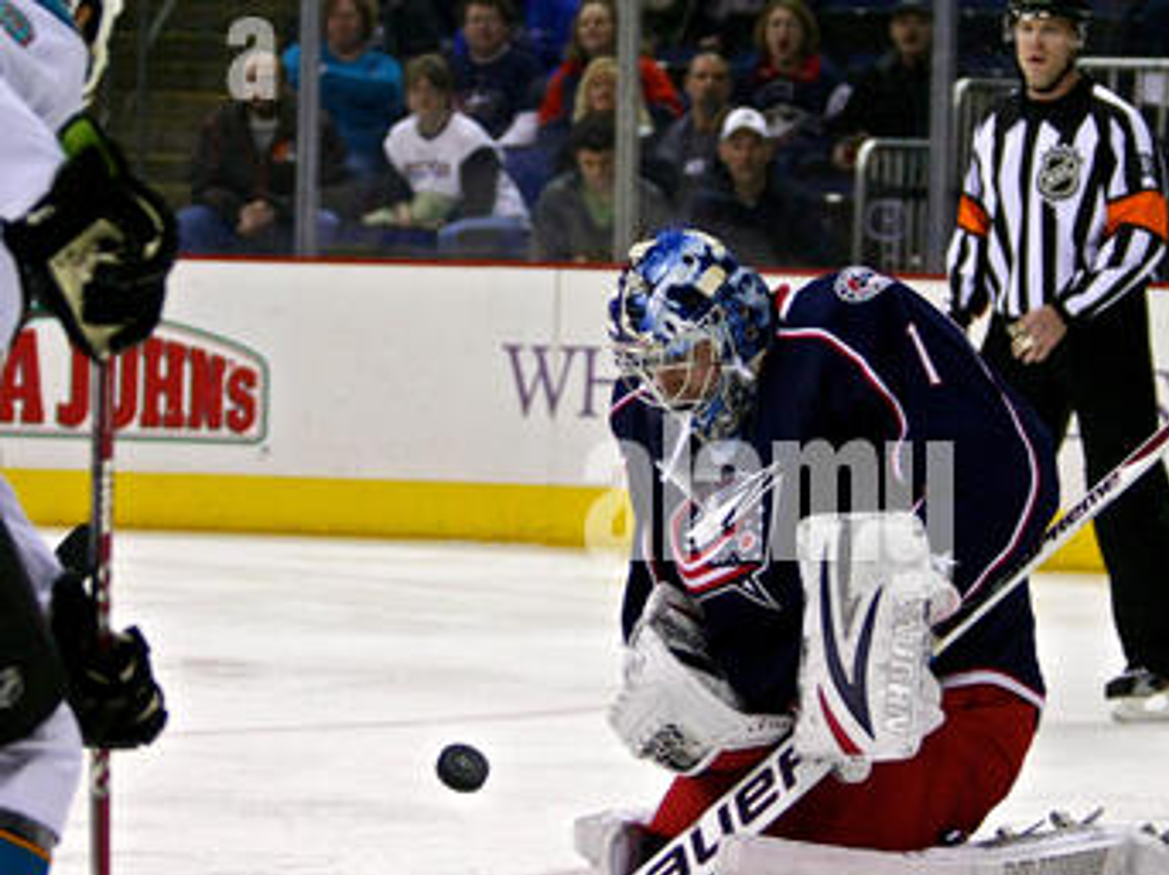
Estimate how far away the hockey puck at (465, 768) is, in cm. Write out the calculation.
Opposite edges: (435, 768), (490, 768)
Real size ≈ 5.4 cm
Apparent size = 490 - 435 = 55 px
Focal length ≈ 6120 px
Depth = focal length · real size / apparent size = 6120 · 5.4 / 55 = 600.9 cm
